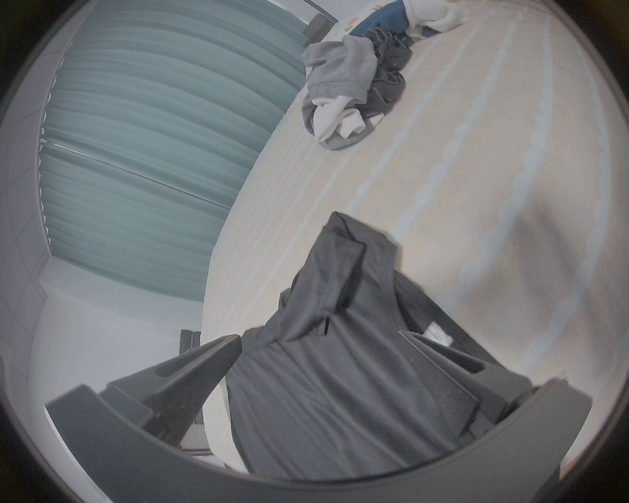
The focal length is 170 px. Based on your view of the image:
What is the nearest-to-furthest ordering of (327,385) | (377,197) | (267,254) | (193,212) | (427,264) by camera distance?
(427,264) < (327,385) < (377,197) < (267,254) < (193,212)

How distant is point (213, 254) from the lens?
1323 millimetres

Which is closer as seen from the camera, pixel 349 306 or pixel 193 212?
pixel 349 306

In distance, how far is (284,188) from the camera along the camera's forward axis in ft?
1.367

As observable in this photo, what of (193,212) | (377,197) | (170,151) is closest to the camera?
(377,197)

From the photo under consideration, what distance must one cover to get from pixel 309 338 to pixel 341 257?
0.369 ft

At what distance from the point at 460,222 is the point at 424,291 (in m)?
0.065

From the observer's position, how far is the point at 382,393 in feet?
0.367

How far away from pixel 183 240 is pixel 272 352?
73.86 inches

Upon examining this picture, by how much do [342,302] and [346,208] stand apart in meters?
0.122

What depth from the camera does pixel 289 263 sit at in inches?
11.61

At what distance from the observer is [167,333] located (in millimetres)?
1724

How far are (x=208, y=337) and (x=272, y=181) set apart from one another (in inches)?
30.89

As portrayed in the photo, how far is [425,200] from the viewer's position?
14.2 centimetres

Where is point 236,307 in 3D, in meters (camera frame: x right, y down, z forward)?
(-0.224, 0.162, 0.454)

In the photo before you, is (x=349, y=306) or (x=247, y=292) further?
(x=247, y=292)

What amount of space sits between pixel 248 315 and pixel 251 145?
53.83 inches

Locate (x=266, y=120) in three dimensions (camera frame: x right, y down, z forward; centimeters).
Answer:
(-37.7, -103.5, 110.8)

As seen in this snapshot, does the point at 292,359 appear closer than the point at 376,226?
No

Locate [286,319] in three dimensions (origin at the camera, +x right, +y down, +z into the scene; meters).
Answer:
(-0.036, 0.090, 0.217)

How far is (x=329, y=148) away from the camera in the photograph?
281 mm

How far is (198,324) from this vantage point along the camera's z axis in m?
2.016

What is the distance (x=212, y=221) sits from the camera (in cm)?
153.3
